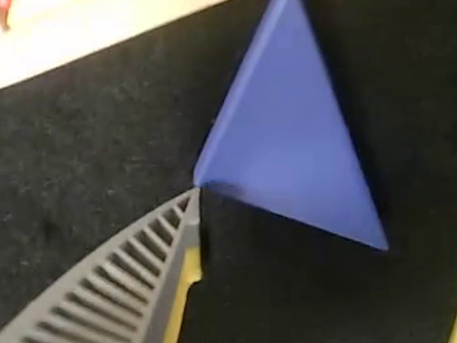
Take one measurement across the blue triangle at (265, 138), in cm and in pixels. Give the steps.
Real size ≈ 3.3 cm
Endpoints: (196, 163), (340, 112)
Apparent size = √((340 − 196)² + (163 − 112)²) = 153 px
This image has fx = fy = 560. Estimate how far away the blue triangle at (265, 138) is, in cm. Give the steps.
Distance from the camera = focal length × real size / apparent size = 560 × 3.3 / 153 = 12.1 cm
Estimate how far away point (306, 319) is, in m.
0.147
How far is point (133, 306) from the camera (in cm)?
9.3
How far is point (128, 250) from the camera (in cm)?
10.9
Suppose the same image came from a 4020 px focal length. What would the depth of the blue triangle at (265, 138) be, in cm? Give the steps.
Distance from the camera = focal length × real size / apparent size = 4020 × 3.3 / 153 = 86.7 cm
